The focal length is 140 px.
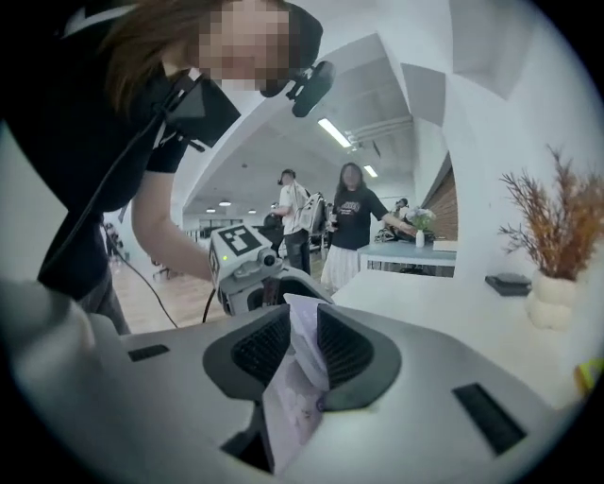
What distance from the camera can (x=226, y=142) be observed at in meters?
1.732

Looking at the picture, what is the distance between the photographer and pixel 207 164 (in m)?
2.391

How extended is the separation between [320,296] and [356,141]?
353.2cm

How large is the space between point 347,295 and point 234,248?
9.55 inches

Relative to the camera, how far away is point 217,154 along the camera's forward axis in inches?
80.90

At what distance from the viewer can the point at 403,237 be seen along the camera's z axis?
47.63 inches

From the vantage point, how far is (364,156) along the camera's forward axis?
344.7 cm

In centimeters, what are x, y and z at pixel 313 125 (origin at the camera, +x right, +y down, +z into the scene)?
(19.8, -241.6, 259.5)

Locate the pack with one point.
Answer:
(297, 398)

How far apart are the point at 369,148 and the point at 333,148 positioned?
95.3cm

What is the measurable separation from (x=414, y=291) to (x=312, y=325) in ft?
0.972

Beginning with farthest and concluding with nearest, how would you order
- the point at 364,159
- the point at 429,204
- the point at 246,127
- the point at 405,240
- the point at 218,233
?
the point at 364,159 → the point at 429,204 → the point at 246,127 → the point at 405,240 → the point at 218,233

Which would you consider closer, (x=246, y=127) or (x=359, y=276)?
(x=359, y=276)

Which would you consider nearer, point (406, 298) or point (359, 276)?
point (406, 298)

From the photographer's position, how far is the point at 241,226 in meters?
0.213

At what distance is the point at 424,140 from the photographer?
1.531m

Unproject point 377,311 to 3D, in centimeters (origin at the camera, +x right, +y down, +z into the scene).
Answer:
(13.0, 13.1, 22.3)

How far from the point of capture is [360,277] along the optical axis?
38.4 centimetres
